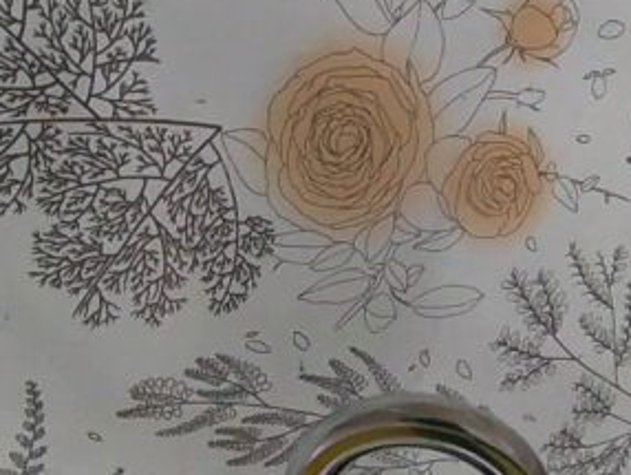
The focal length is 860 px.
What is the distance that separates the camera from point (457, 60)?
19.8cm

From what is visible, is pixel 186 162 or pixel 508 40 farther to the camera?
pixel 508 40

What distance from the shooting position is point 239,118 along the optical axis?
182 millimetres

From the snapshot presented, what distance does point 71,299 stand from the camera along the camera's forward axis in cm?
17.8

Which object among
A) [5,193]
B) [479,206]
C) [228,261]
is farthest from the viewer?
[479,206]

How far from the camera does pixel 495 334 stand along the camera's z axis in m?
0.222

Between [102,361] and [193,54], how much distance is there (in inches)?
2.57

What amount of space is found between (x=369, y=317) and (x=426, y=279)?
17mm

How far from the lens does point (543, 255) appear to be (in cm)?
22.2

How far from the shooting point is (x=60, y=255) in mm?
175

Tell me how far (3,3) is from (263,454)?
0.361 ft

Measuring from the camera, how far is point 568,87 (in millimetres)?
211

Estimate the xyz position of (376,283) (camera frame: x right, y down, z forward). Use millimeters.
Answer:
(15, 11, 204)

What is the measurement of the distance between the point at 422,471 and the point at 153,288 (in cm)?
9.0

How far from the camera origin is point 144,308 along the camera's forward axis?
18.4 centimetres

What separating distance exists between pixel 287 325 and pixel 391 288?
0.027 m

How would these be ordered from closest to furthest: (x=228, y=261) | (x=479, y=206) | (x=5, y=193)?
(x=5, y=193) → (x=228, y=261) → (x=479, y=206)

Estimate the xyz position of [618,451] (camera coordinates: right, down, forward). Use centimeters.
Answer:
(9.3, 6.6, 25.2)

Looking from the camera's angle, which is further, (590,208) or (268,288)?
(590,208)

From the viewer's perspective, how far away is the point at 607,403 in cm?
24.5

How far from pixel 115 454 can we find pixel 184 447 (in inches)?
0.59

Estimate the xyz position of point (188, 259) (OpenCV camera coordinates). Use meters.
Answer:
(-0.026, 0.005, 0.185)

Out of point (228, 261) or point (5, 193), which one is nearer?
point (5, 193)
